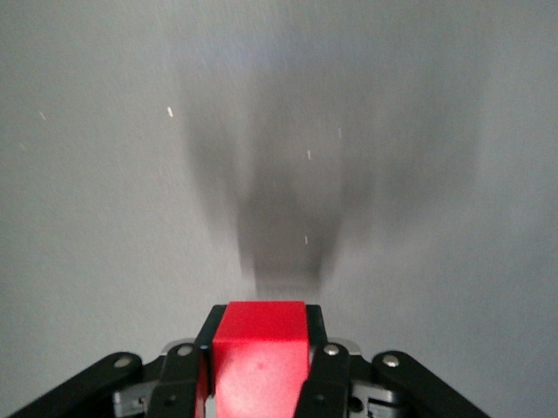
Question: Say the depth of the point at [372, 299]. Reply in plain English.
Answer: The point at [372, 299] appears at a camera distance of 18.7 centimeters.

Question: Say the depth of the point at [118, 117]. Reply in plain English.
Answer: The point at [118, 117] appears at a camera distance of 16.5 centimeters.

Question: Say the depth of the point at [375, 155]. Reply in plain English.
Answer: The point at [375, 155] appears at a camera distance of 16.6 centimeters.

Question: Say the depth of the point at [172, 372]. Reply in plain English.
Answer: The point at [172, 372] appears at a camera distance of 10.3 centimeters.

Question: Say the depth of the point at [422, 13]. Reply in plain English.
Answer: The point at [422, 13] appears at a camera distance of 14.8 centimeters.

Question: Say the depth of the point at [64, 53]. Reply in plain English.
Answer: The point at [64, 53] appears at a camera distance of 15.8 centimeters.

